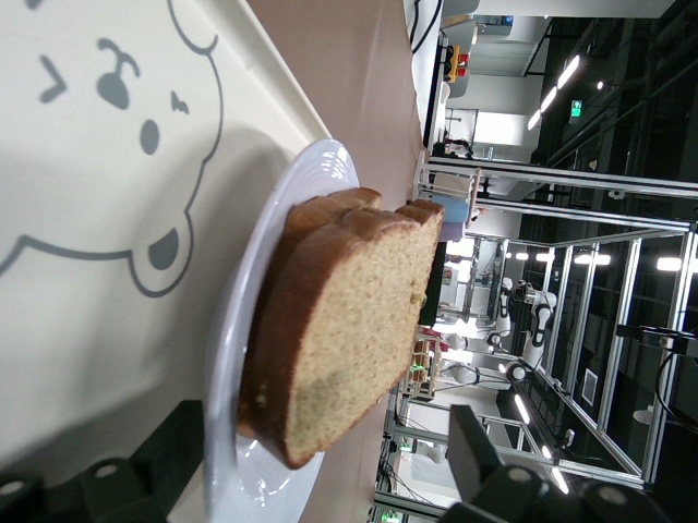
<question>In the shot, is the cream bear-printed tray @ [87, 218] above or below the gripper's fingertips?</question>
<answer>In the shot, the cream bear-printed tray @ [87, 218] is above the gripper's fingertips.</answer>
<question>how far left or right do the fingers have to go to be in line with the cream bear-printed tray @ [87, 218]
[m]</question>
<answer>Looks like 0.062 metres to the left.</answer>
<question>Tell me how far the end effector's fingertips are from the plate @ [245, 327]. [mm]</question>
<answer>Estimated at 53 millimetres.</answer>
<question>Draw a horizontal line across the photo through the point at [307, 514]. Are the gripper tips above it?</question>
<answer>Yes.</answer>
